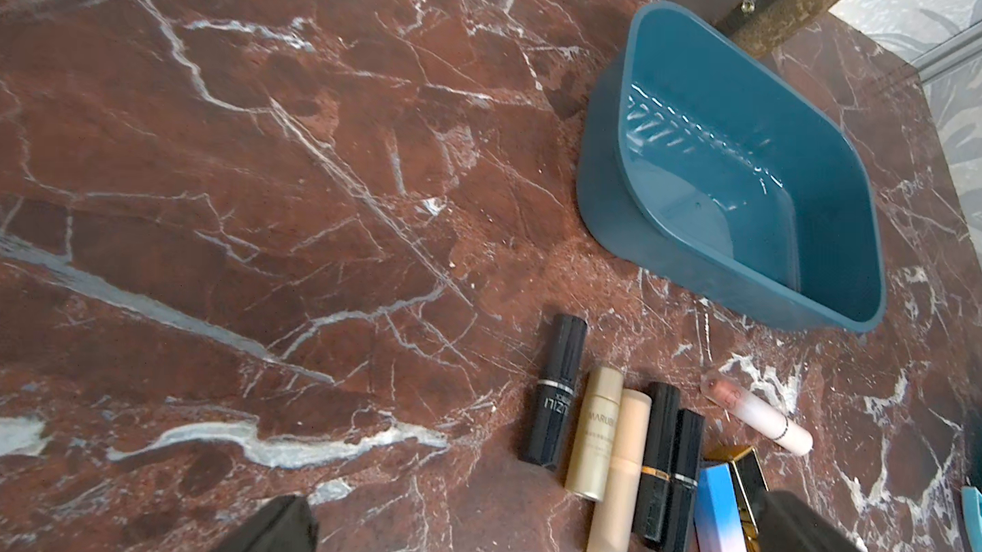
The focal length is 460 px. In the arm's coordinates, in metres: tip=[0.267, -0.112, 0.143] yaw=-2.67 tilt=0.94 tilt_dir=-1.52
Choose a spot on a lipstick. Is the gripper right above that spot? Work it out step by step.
Lipstick: pixel (555, 388)
Spot straight below the gripper: (387, 477)
Offset right in the image ≈ 0.077 m
Offset up in the image ≈ 0.038 m
Image right, in the arm's axes = (cos(yaw), sin(yaw)) = (cos(-2.67), sin(-2.67)) = (-0.891, -0.454)
Image up, in the arm's axes = (-sin(yaw), cos(yaw)) = (0.454, -0.891)
Move = offset right × image right + offset up × image up = 0.077 × (-0.891, -0.454) + 0.038 × (0.454, -0.891) = (-0.051, -0.069) m
Goal = tip + move = (0.267, -0.112) + (-0.051, -0.069) = (0.216, -0.181) m
Distance to move = √((-0.051)² + (-0.069)²) = 0.086 m
Lined up (within 0.02 m)? 0.086 ≥ 0.02, so no
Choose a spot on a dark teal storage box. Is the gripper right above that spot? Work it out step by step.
Dark teal storage box: pixel (722, 187)
Spot straight below the gripper: (387, 477)
Offset right in the image ≈ 0.249 m
Offset up in the image ≈ 0.197 m
Image right, in the arm's axes = (cos(yaw), sin(yaw)) = (cos(-2.67), sin(-2.67)) = (-0.891, -0.454)
Image up, in the arm's axes = (-sin(yaw), cos(yaw)) = (0.454, -0.891)
Move = offset right × image right + offset up × image up = 0.249 × (-0.891, -0.454) + 0.197 × (0.454, -0.891) = (-0.132, -0.289) m
Goal = tip + move = (0.267, -0.112) + (-0.132, -0.289) = (0.135, -0.401) m
Distance to move = √((-0.132)² + (-0.289)²) = 0.318 m
Lined up (within 0.02 m)? 0.318 ≥ 0.02, so no
